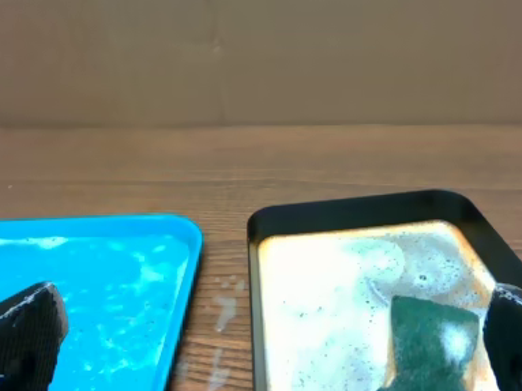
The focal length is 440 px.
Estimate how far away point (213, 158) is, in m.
0.57
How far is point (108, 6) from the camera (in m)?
0.60
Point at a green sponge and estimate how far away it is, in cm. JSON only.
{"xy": [434, 329], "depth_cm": 26.7}
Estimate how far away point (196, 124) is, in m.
0.67
